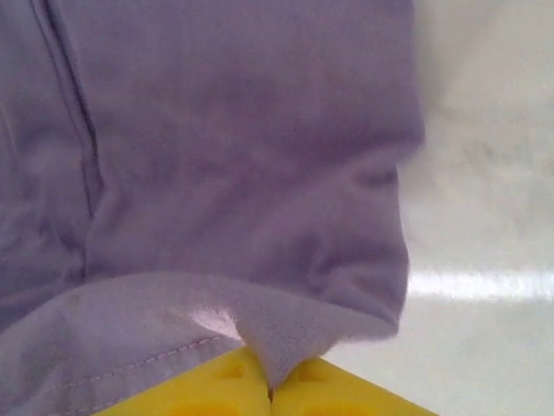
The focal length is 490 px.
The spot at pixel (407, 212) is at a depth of 7 inches.
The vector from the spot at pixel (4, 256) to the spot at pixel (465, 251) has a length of 8 inches.
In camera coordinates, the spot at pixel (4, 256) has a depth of 9 inches.
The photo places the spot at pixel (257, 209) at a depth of 7 inches.
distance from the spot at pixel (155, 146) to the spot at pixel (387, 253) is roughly 4 inches
